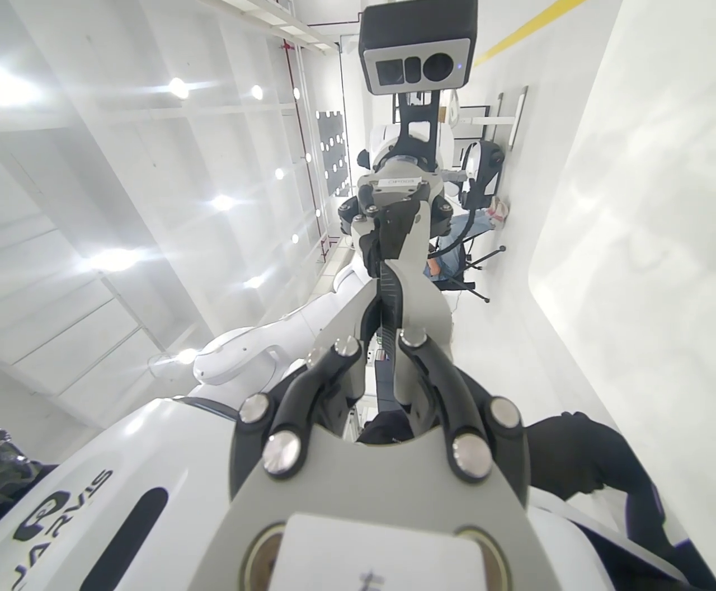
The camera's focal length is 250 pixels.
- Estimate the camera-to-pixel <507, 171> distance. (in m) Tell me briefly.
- Pixel <507, 171> appears at a camera distance of 2.52 metres.
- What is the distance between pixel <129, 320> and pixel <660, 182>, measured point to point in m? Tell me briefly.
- The vector from pixel <129, 320> to pixel <660, 182> has a length of 4.75 metres.
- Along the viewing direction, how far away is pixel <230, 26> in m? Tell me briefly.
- From the viewpoint of this photo, pixel <230, 26> is 4.28 metres away.
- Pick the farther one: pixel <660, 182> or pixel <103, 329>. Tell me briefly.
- When pixel <660, 182> and pixel <103, 329> are compared by camera distance, the farther is pixel <103, 329>.
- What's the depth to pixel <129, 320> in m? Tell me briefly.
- Pixel <129, 320> has a depth from the camera of 3.29 metres.
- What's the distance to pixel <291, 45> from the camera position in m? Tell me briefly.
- From the viewpoint of this photo, pixel <291, 45> is 5.86 metres away.
